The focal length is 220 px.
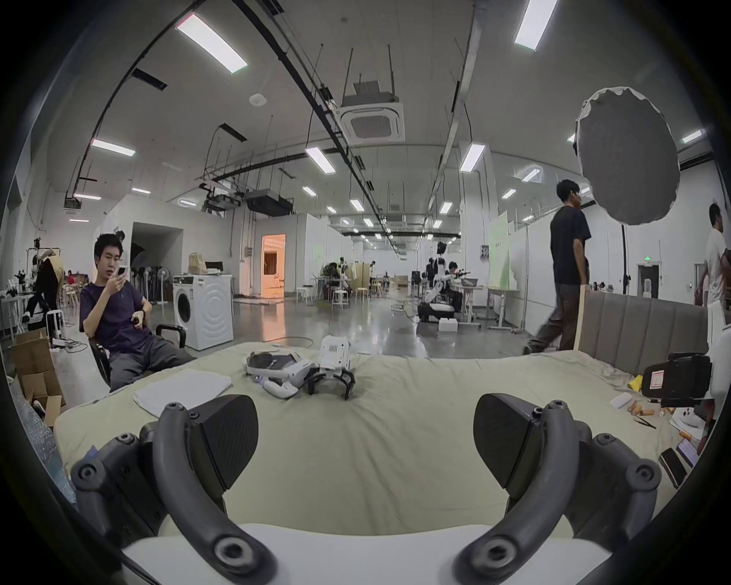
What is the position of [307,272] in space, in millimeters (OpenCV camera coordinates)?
(-1905, -682, 6797)

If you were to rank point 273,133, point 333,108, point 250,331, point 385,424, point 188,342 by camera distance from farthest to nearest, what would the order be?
point 273,133 → point 250,331 → point 333,108 → point 188,342 → point 385,424

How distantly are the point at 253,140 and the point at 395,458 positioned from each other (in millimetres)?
7238

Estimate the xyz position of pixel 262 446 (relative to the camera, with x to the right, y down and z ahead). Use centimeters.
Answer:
(-23.5, 34.7, 37.2)

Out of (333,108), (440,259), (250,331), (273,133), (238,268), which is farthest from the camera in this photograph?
(238,268)

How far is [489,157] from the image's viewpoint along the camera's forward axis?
4889mm

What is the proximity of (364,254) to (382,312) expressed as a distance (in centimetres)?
289.0

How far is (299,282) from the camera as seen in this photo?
22.425 ft

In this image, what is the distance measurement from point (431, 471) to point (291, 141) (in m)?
6.735

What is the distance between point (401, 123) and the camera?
103.22 inches

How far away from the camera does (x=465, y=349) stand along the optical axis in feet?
8.155

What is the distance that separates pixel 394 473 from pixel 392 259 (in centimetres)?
703.0

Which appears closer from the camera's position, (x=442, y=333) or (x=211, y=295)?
(x=211, y=295)

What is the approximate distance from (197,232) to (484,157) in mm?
9090

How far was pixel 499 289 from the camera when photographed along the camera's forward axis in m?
3.379

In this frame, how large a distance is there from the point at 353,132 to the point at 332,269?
13.207ft

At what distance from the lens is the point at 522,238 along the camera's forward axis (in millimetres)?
2981

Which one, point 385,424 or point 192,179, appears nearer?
point 385,424

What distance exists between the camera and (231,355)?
2.866 ft

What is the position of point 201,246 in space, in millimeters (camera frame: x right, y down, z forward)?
(-5214, -1475, 5442)

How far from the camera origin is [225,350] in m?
0.926

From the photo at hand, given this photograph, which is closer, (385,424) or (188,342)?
(385,424)

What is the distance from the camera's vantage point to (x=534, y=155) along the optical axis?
4.279 m
